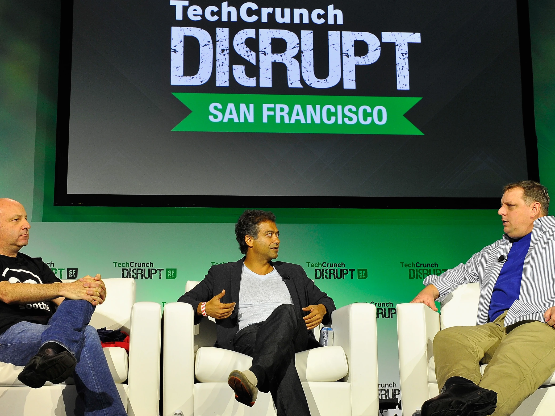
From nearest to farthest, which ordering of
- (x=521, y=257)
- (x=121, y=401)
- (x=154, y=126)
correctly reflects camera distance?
(x=121, y=401)
(x=521, y=257)
(x=154, y=126)

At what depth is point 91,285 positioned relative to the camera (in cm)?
243

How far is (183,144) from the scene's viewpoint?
3.76 m

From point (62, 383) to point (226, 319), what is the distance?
789 millimetres

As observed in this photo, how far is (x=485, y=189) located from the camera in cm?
388

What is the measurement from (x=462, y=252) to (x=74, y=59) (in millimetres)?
2912

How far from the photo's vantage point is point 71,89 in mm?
3721

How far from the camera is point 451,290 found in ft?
9.48

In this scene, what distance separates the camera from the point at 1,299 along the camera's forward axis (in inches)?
97.1

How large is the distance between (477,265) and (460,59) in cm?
170

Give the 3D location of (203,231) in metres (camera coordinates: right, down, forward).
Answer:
(-0.50, 0.16, 3.91)

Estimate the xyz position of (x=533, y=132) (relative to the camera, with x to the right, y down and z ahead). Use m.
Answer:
(1.74, -0.51, 3.96)

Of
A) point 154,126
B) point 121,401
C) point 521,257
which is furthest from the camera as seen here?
point 154,126

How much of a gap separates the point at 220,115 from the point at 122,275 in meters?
1.24

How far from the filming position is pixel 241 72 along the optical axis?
3.86 meters

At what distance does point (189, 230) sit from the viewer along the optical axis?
390 cm

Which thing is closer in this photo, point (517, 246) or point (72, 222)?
point (517, 246)

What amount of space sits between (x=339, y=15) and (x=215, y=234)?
171 cm

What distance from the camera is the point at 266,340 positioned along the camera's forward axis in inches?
92.0

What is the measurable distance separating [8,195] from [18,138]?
0.38m

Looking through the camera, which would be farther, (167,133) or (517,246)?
(167,133)

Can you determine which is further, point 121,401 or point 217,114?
point 217,114

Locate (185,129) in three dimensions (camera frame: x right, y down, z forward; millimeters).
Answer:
(-601, -511, 3775)
